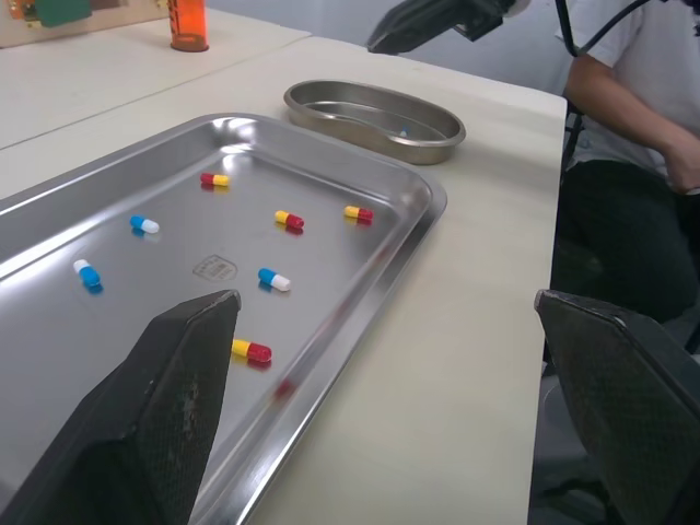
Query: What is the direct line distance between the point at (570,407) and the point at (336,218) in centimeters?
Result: 23.3
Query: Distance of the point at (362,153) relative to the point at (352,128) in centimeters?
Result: 6.0
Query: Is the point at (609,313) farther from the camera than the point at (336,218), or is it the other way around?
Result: point at (336,218)
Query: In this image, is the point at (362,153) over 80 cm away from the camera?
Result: no
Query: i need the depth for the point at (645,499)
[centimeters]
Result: 6.6
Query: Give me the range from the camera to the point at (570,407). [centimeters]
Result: 8.7
